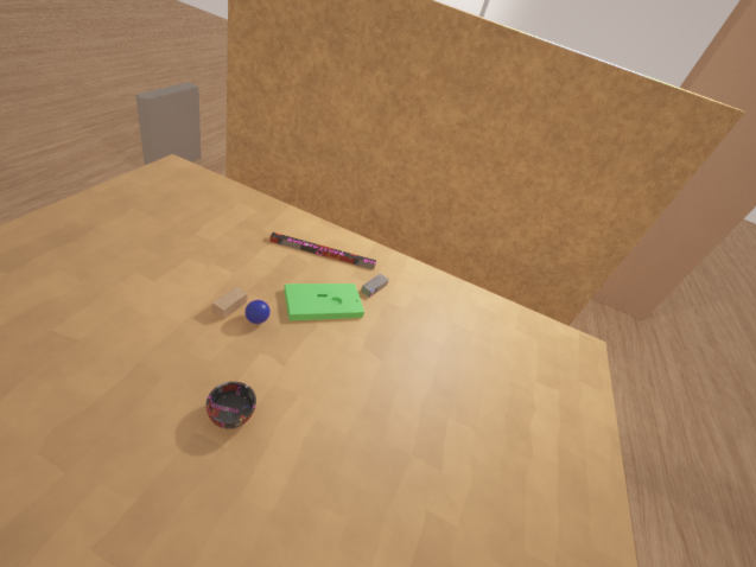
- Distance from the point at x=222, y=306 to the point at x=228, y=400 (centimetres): 17.4
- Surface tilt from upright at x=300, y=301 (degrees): 90
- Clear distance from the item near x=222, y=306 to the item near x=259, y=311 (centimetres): 2.0
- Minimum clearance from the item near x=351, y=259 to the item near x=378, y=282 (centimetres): 3.1
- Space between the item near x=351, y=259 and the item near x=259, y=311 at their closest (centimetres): 20.9
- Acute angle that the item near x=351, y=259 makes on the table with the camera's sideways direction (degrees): 6
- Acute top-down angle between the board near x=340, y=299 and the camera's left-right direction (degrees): 17
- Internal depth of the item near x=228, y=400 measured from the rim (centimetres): 2.2
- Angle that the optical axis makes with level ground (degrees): 39
